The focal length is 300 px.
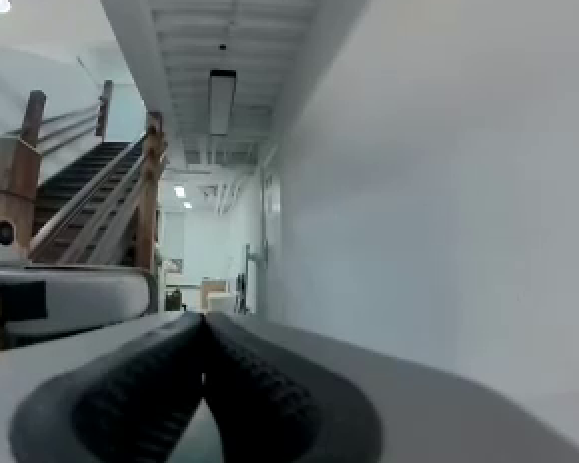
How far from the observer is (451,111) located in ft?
2.926

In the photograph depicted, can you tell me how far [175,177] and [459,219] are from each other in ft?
12.756

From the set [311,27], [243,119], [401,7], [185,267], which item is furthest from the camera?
[185,267]

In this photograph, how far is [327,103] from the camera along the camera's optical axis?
190.2 cm

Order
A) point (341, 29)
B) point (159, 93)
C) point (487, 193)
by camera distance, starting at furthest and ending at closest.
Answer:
point (159, 93) → point (341, 29) → point (487, 193)

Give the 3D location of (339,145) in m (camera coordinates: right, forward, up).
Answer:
(0.309, 1.773, 0.497)

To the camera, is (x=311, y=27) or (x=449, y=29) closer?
(x=449, y=29)

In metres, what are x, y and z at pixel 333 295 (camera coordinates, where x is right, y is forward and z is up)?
(0.270, 1.915, -0.389)

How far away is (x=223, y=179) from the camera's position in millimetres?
4243

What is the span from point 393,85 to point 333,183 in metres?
0.806

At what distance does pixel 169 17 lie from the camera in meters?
1.763

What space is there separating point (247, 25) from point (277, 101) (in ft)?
4.388

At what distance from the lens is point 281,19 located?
195.5 cm

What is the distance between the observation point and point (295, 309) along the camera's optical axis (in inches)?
106.41

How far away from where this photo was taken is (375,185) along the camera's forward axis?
1410 millimetres

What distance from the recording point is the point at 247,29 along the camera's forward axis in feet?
6.678

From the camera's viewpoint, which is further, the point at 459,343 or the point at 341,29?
the point at 341,29

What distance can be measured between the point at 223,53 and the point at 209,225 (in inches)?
106.92

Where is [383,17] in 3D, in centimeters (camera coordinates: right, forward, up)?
(47.0, 114.7, 91.0)

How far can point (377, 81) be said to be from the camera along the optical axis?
1293 millimetres

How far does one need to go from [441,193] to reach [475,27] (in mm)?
512

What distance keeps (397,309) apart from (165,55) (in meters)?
2.590

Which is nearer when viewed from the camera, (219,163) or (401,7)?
(401,7)
